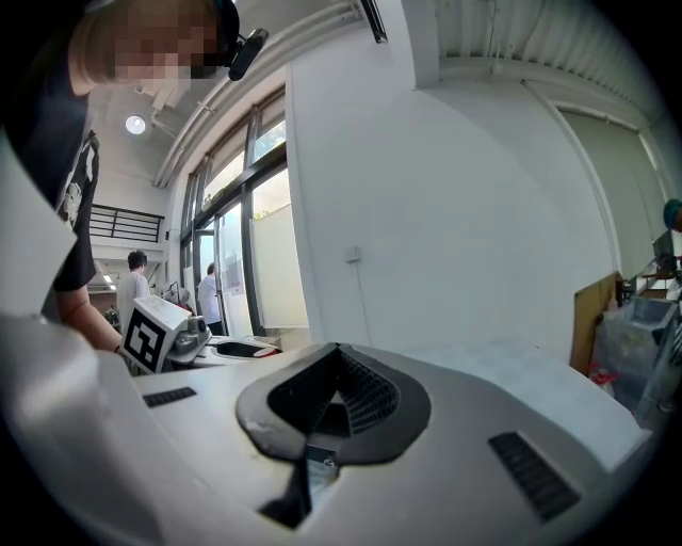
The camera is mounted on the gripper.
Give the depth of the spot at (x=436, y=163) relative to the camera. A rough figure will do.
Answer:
Maybe 76 cm.
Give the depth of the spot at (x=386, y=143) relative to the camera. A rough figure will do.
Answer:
Maybe 87 cm.
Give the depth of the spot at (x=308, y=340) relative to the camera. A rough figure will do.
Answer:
Maybe 142 cm.
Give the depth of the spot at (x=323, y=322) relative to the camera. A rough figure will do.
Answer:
Maybe 100 cm.
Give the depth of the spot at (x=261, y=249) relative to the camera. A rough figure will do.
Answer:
Maybe 168 cm.
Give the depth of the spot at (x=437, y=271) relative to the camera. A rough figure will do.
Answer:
Maybe 77 cm.
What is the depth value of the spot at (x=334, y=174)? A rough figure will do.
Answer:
Close to 100 cm.
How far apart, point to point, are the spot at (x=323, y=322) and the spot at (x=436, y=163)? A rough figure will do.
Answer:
Close to 119 cm.
